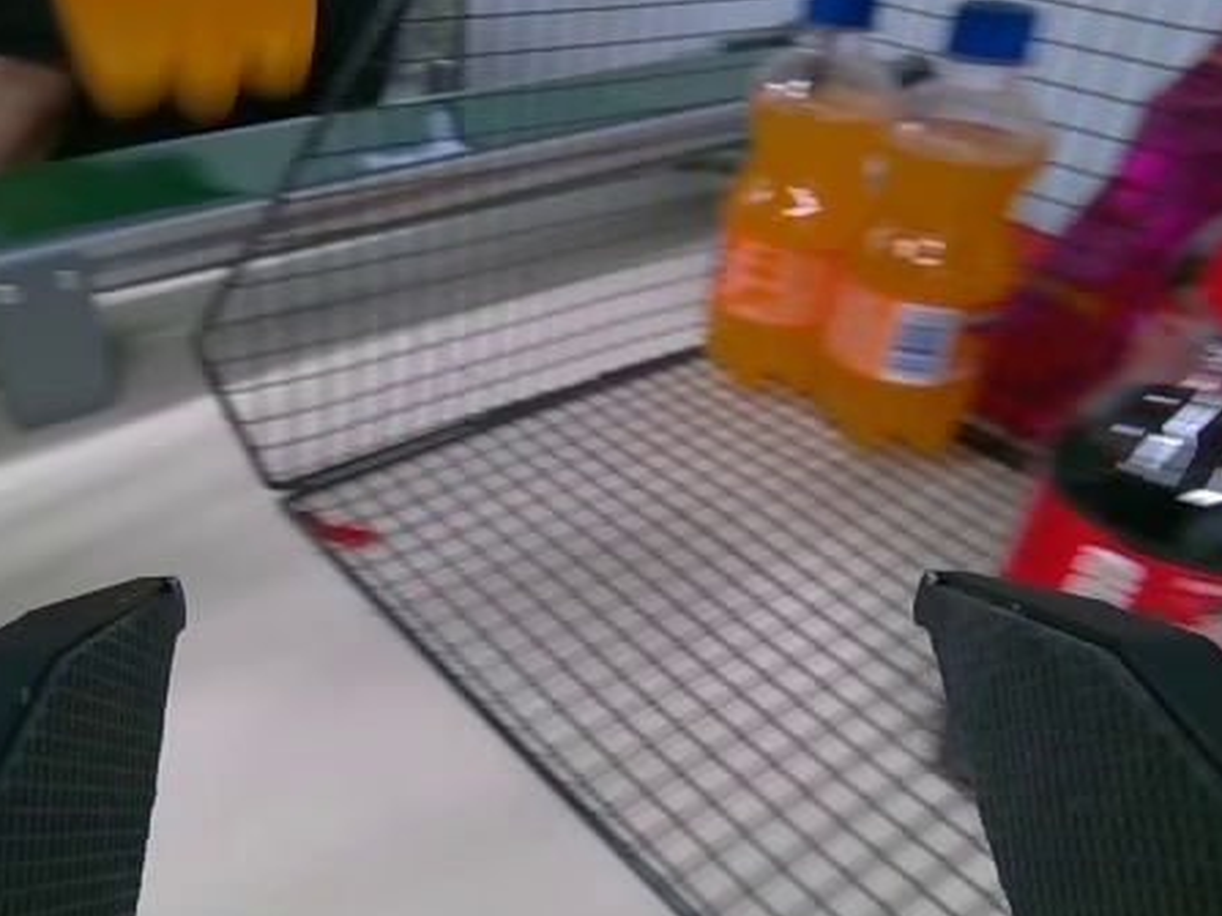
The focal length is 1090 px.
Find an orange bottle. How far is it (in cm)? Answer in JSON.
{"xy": [936, 261], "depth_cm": 38.0}
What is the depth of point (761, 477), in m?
0.415
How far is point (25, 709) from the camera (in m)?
0.069
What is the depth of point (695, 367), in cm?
48.8
